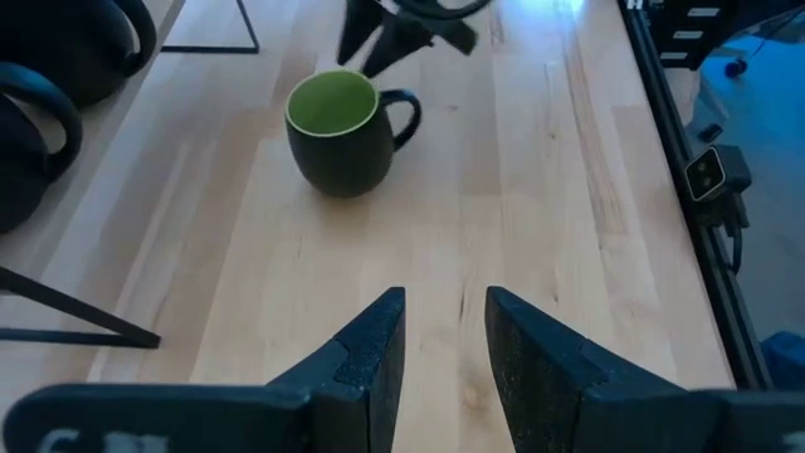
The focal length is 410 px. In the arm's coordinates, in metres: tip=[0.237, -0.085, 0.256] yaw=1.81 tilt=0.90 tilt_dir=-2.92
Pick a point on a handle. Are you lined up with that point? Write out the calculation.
Handle: pixel (27, 86)
Going straight down, the gripper lands at: (414, 422)
Offset right in the image ≈ -0.211 m
Offset up in the image ≈ 0.137 m
Image right, in the arm's axes = (cos(yaw), sin(yaw)) = (cos(1.81), sin(1.81)) = (-0.237, 0.972)
Image up, in the arm's axes = (-sin(yaw), cos(yaw)) = (-0.972, -0.237)
Move = offset right × image right + offset up × image up = -0.211 × (-0.237, 0.972) + 0.137 × (-0.972, -0.237) = (-0.083, -0.238) m
Goal = tip + move = (0.237, -0.085) + (-0.083, -0.238) = (0.154, -0.323) m
Length of the move = √((-0.083)² + (-0.238)²) = 0.252 m
Lined up (within 0.02 m)? 0.252 ≥ 0.02, so no
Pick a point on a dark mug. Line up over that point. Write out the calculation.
Dark mug: pixel (345, 142)
Going straight down, the gripper lands at: (414, 422)
Offset right in the image ≈ -0.060 m
Offset up in the image ≈ 0.207 m
Image right, in the arm's axes = (cos(yaw), sin(yaw)) = (cos(1.81), sin(1.81)) = (-0.237, 0.972)
Image up, in the arm's axes = (-sin(yaw), cos(yaw)) = (-0.972, -0.237)
Move = offset right × image right + offset up × image up = -0.060 × (-0.237, 0.972) + 0.207 × (-0.972, -0.237) = (-0.187, -0.107) m
Goal = tip + move = (0.237, -0.085) + (-0.187, -0.107) = (0.050, -0.192) m
Length of the move = √((-0.187)² + (-0.107)²) = 0.215 m
Lined up already (within 0.02 m)? 0.215 ≥ 0.02, so no
